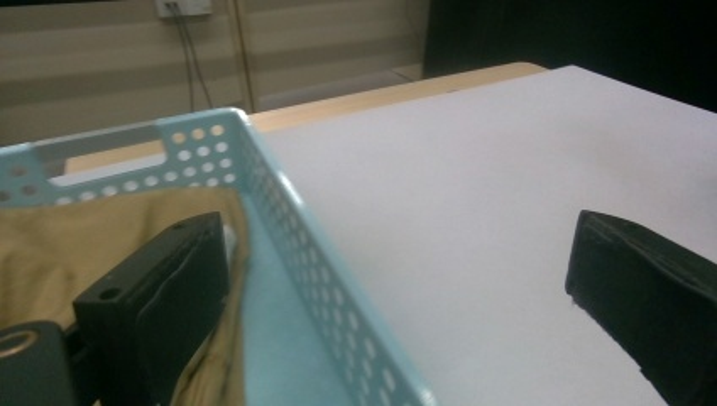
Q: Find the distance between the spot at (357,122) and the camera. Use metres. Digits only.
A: 0.468
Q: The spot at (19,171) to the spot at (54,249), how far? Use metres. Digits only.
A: 0.066
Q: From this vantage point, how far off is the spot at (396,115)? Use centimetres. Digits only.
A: 48.5
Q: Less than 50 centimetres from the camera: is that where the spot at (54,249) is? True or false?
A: True
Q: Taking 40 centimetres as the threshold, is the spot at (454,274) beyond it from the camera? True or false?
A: False
